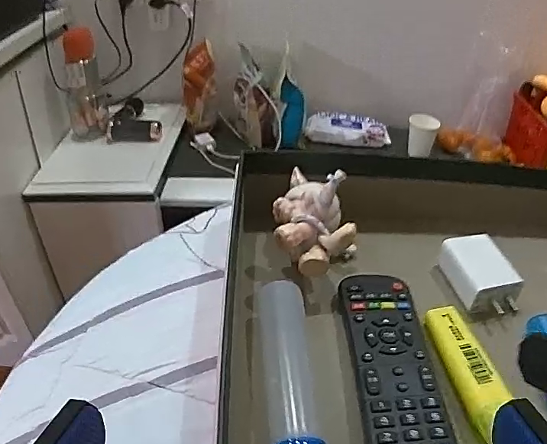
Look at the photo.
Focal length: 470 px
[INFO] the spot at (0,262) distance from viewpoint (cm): 80.4
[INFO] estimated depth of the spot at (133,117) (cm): 105.6
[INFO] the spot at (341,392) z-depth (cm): 23.1
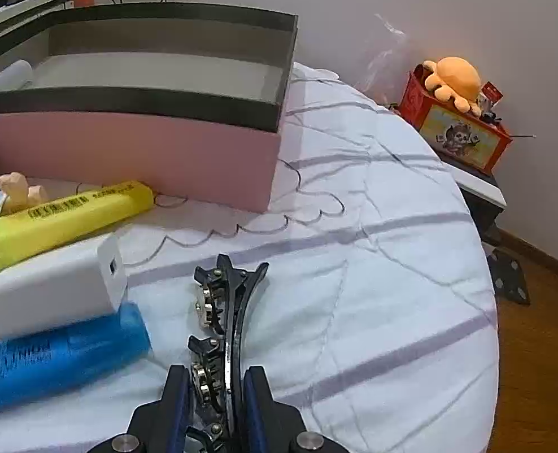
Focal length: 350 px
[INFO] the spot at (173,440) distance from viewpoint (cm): 6.8
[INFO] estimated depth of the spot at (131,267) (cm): 13.9
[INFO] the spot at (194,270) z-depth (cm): 14.4
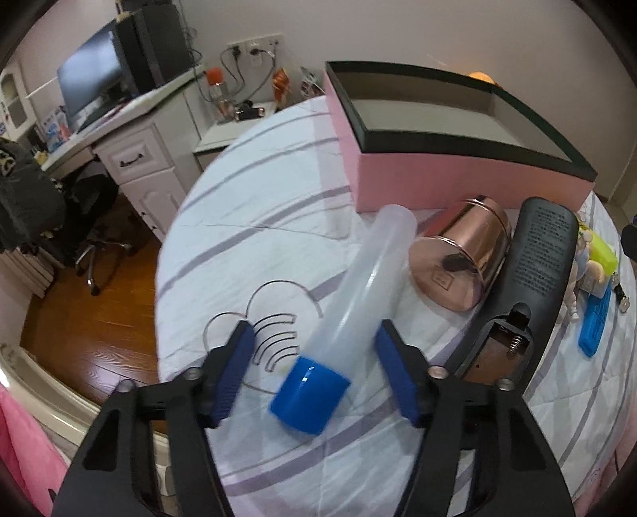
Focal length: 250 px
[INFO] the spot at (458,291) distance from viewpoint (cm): 10.3
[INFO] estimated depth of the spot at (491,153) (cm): 11.6
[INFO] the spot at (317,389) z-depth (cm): 8.6
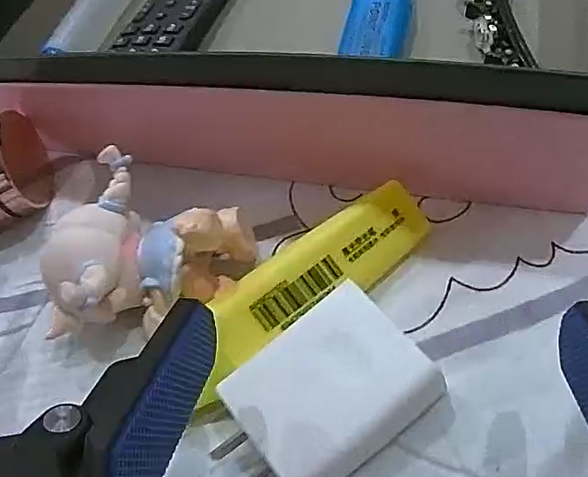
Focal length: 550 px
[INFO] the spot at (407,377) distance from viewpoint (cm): 13.1
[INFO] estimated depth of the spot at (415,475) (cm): 13.5
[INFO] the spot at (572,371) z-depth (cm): 10.3
